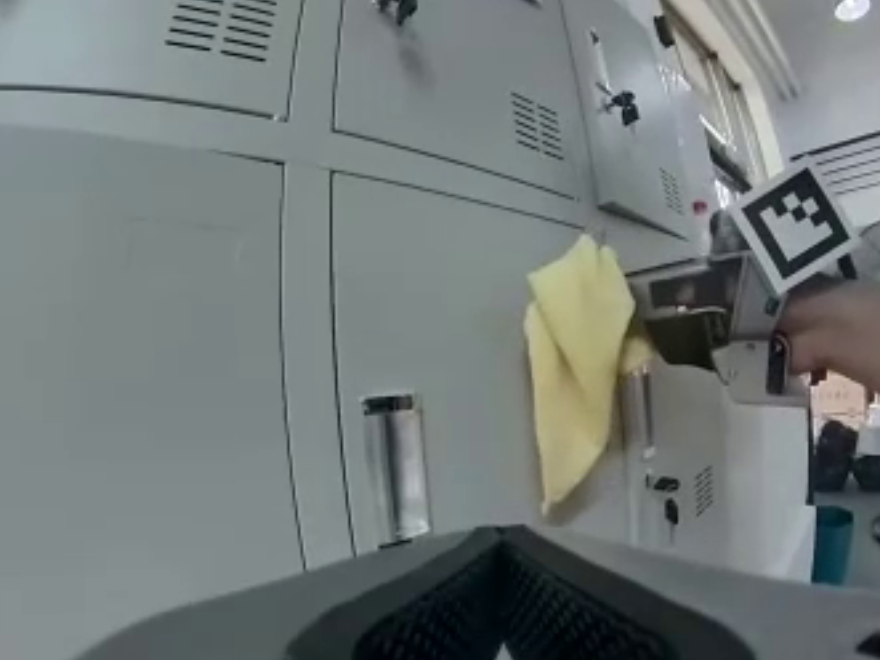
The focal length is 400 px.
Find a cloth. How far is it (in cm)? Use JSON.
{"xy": [572, 357], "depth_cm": 27.8}
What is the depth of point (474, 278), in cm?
31.0
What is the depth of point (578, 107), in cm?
44.1
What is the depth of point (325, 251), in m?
0.237
